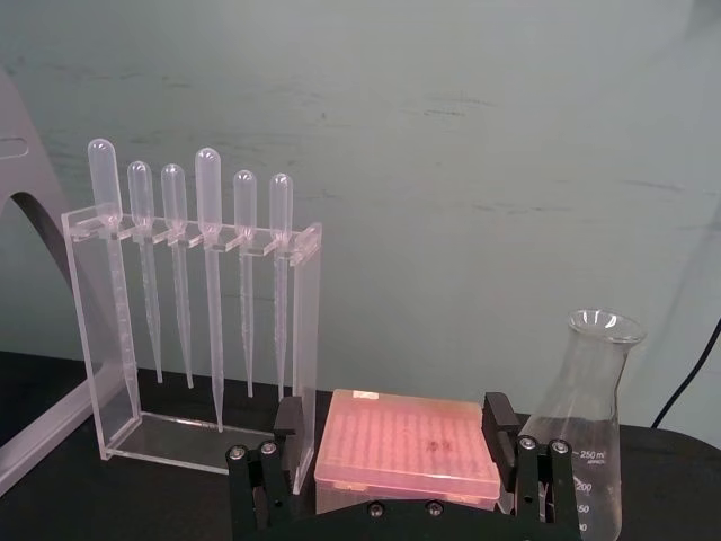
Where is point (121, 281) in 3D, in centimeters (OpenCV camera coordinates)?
(-16.3, 0.7, 30.1)

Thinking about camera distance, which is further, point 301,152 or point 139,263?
point 139,263

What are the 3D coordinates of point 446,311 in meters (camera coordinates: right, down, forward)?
(0.135, 0.062, 0.687)

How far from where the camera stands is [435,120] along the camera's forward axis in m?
0.577

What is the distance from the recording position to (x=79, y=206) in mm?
707

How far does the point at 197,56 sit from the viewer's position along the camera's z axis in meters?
0.608

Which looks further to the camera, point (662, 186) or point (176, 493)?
point (662, 186)

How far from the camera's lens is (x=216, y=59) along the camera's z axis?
599 millimetres

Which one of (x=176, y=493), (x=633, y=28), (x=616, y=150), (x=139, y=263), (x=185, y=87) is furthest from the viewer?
(x=139, y=263)

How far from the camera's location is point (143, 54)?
623mm

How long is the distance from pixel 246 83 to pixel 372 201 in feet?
0.769

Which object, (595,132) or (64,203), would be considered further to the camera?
(595,132)

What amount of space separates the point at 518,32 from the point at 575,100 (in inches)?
4.35

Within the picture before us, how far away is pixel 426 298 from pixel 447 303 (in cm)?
3.4

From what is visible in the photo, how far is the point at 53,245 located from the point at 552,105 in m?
0.559

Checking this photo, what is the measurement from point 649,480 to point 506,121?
42.5cm

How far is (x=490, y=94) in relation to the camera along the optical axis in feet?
1.831

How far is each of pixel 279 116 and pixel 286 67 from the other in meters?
0.064

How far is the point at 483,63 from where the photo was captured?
1.791 feet

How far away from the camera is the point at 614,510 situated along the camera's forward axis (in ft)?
0.860

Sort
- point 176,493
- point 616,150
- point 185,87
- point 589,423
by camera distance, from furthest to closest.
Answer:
1. point 185,87
2. point 616,150
3. point 176,493
4. point 589,423

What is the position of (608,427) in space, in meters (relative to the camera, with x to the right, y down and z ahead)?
(0.145, 0.091, 0.256)

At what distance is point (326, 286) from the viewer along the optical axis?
2.283 feet
